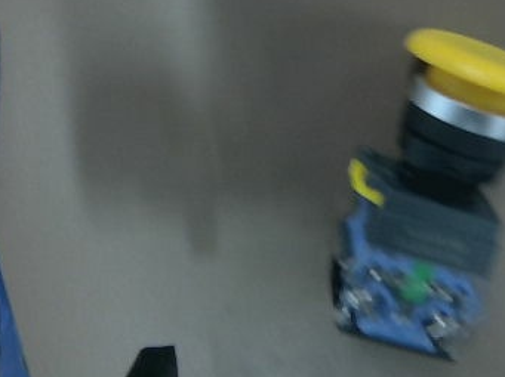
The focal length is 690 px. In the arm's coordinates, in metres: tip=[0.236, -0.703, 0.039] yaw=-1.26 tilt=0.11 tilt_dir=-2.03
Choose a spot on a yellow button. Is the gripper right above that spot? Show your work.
Yellow button: at (477, 73)
Going straight down, the gripper lands at: (372, 324)
Gap right in the image ≈ 0.026 m
Gap up in the image ≈ 0.065 m
Image right, in the arm's axes = (cos(yaw), sin(yaw)) = (cos(-1.26), sin(-1.26)) = (0.306, -0.952)
Image up, in the arm's axes = (-sin(yaw), cos(yaw)) = (0.952, 0.306)
Move = gap right × image right + gap up × image up = 0.026 × (0.306, -0.952) + 0.065 × (0.952, 0.306) = (0.070, -0.005) m
Target = tip + move = (0.236, -0.703) + (0.070, -0.005) = (0.306, -0.708) m
Length of the move = √(0.070² + (-0.005)²) = 0.070 m
Lined up (within 0.02 m)? 0.070 ≥ 0.02, so no
